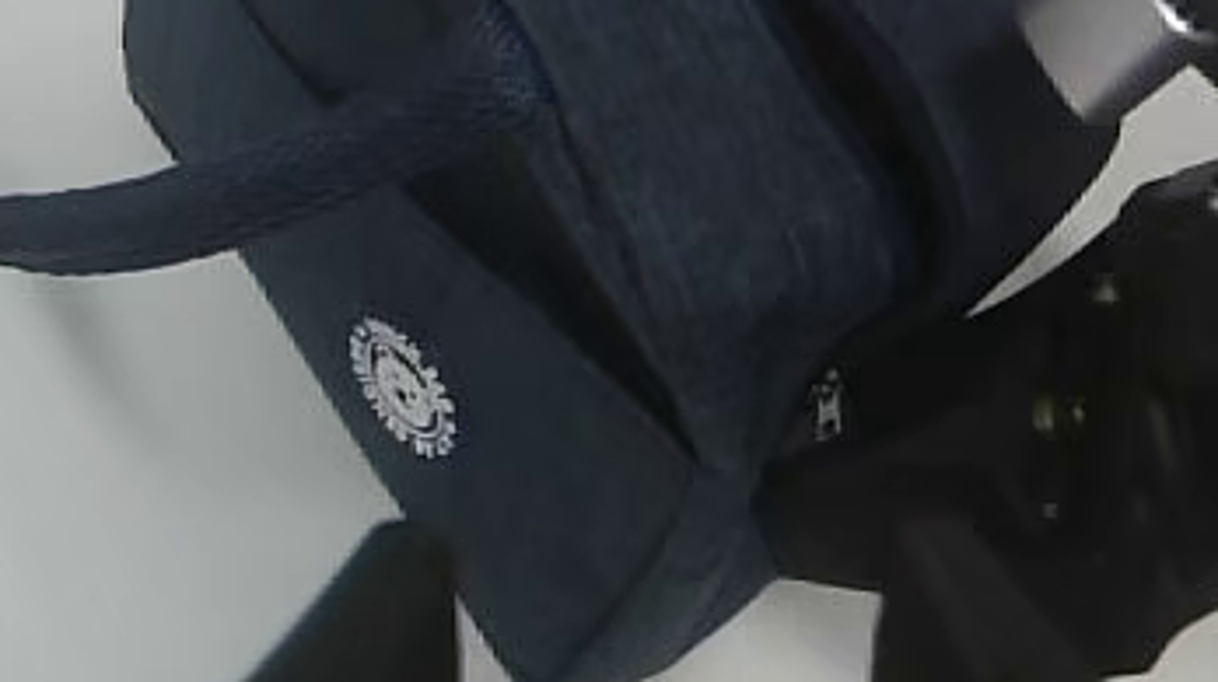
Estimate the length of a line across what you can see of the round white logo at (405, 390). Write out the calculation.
True span ≈ 3.0 cm
Opposite edges: (361, 324), (447, 452)
Apparent span = √((447 - 361)² + (452 - 324)²) = 154 px
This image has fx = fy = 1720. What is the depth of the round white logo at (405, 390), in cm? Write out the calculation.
Depth = focal length × true span / apparent span = 1720 × 3.0 / 154 = 33.5 cm
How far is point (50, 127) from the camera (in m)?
0.456
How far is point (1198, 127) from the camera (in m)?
0.498
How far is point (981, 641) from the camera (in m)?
0.099
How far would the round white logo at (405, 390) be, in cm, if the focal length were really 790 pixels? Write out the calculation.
Depth = focal length × true span / apparent span = 790 × 3.0 / 154 = 15.4 cm
